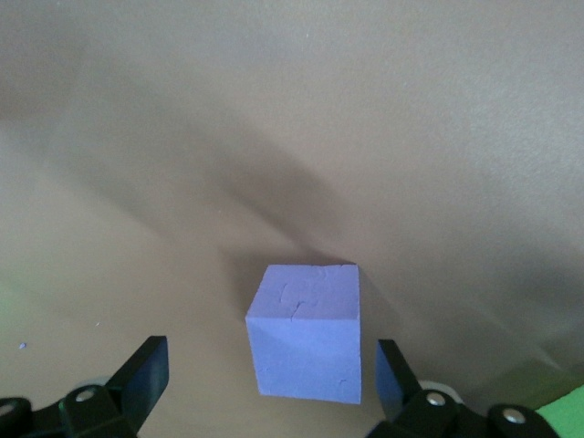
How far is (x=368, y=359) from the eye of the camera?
262 millimetres

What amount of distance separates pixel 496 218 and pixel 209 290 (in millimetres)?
197

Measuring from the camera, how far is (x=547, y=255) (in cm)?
21.2

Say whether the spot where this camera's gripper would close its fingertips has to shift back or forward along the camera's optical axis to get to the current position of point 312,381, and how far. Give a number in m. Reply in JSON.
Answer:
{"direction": "forward", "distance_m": 0.036}

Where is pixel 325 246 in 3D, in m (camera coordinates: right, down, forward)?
(0.020, 0.016, 0.233)

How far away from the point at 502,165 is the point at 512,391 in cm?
16.9

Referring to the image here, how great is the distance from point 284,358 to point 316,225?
0.082 metres

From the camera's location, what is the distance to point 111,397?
0.349ft

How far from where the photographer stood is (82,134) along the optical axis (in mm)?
230

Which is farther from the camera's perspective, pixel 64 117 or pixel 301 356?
pixel 64 117

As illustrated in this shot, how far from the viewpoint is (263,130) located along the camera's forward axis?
0.691ft

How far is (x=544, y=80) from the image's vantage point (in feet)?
0.585

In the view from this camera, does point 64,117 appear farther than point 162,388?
Yes

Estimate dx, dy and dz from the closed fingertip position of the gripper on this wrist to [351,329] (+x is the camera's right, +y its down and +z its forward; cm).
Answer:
(4.0, -0.7, 1.9)

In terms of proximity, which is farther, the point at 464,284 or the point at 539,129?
the point at 464,284

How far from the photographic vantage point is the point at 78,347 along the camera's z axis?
0.305 m

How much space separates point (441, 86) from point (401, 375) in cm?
14.7

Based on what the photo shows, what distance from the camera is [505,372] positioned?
0.812 feet

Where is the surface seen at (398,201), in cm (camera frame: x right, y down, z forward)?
(6.3, -1.3, 21.4)

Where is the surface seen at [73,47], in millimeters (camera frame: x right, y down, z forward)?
(-133, -105, 210)

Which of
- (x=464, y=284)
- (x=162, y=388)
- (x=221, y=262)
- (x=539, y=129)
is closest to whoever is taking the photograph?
(x=162, y=388)

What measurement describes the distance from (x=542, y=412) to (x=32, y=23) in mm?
421

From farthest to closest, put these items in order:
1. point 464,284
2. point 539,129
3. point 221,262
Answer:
point 221,262 > point 464,284 > point 539,129

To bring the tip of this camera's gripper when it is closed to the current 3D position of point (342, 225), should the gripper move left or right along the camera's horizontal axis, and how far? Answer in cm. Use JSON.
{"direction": "right", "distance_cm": 4.1}

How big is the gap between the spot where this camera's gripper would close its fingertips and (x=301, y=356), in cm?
3.6

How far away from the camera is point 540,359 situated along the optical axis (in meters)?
0.239
